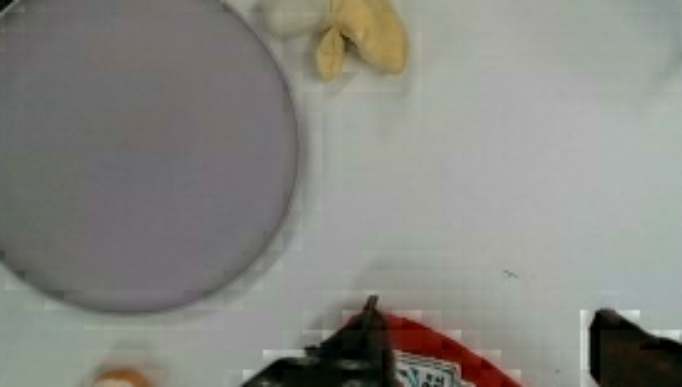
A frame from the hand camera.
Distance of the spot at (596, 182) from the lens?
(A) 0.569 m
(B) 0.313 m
A
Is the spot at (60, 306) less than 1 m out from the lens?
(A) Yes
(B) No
A
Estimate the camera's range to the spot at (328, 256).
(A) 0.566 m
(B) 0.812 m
A
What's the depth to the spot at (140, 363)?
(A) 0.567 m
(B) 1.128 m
A
